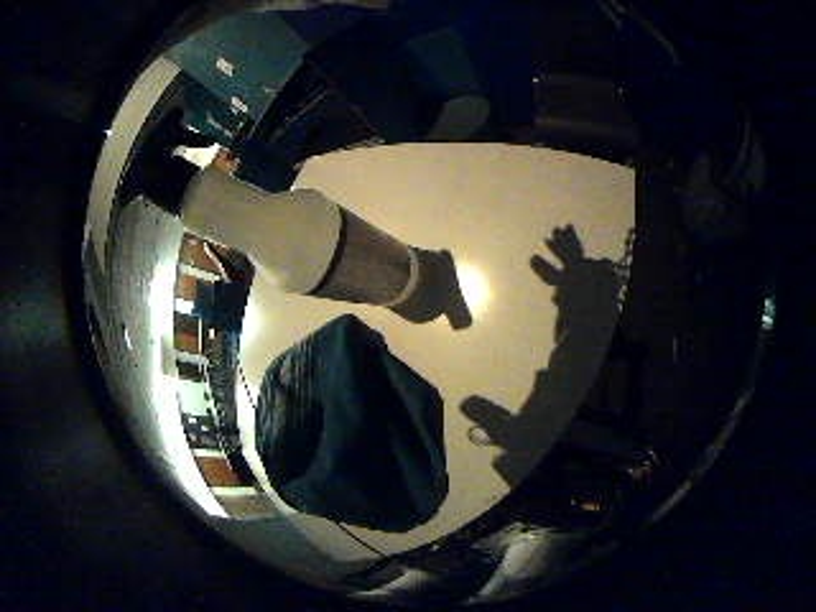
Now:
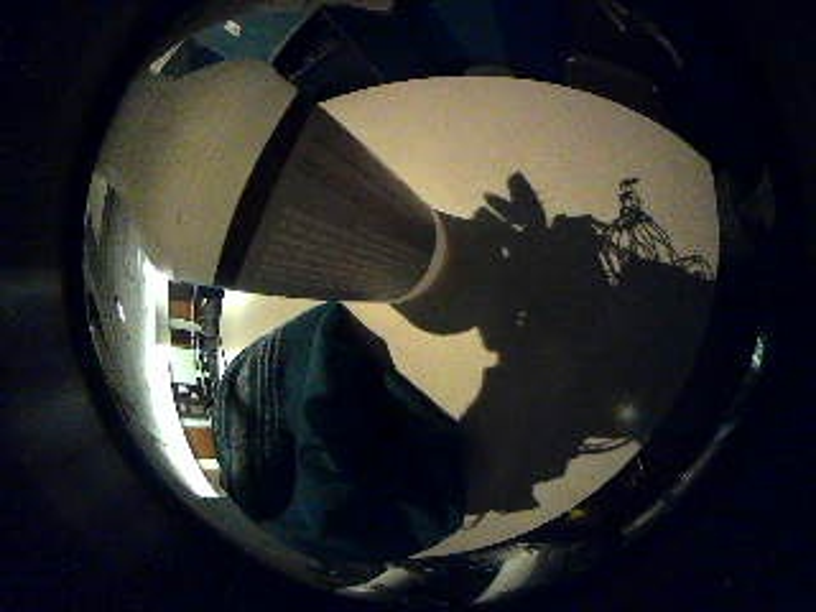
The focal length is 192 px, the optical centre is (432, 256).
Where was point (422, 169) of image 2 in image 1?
[399, 220]
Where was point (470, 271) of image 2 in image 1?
[429, 283]
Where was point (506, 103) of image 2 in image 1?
[452, 163]
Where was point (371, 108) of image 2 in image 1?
[363, 169]
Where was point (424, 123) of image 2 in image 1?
[400, 184]
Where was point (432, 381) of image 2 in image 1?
[412, 355]
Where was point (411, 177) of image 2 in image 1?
[393, 225]
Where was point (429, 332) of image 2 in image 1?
[409, 323]
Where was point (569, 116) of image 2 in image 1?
[495, 166]
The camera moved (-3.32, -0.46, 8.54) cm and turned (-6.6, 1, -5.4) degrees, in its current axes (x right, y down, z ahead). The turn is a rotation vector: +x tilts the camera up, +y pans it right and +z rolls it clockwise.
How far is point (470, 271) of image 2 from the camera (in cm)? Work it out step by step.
Same point in image 1: (429, 283)
Lens distortion: small
With the camera's turn undone = (429, 283) rotated by (6.6, -1, 5.4) degrees = (424, 260)
Shift in x = 424 − 470 = -46 px
Pixels from centre = 424 − 432 = -8 px
Depth = (focal length × move right − pixels from centre × move ahead) ÷ shift = (192 × (-3.32) − (-8) × 8.54) ÷ (-46) = (-637.44 − (-68.32)) ÷ (-46) = -569.12 ÷ (-46) = 12.4 cm
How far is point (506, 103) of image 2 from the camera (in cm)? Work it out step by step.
Same point in image 1: (452, 163)
Lens distortion: too large to triangulate
Estimated depth ≈ 14.4 cm
